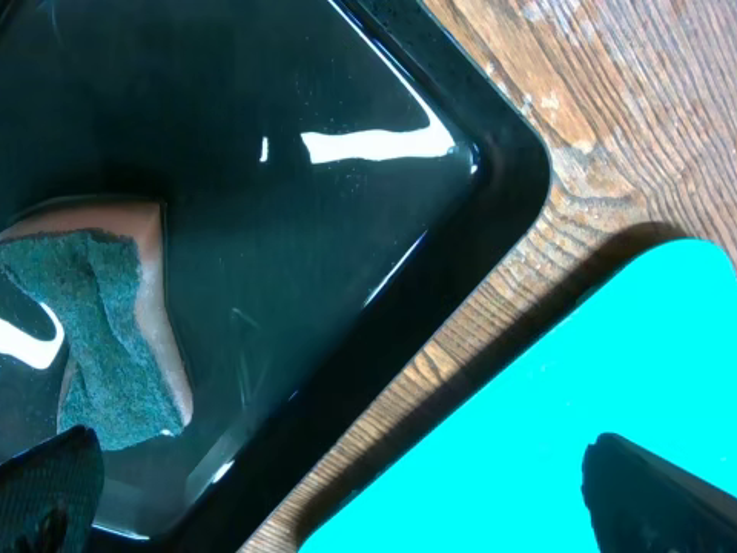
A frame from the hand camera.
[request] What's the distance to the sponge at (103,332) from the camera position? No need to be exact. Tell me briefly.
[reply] I'd estimate 171 millimetres.
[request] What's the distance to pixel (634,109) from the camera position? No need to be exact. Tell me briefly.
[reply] I'd estimate 237 millimetres.
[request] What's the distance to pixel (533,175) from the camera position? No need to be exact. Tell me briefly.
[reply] I'd estimate 191 millimetres.
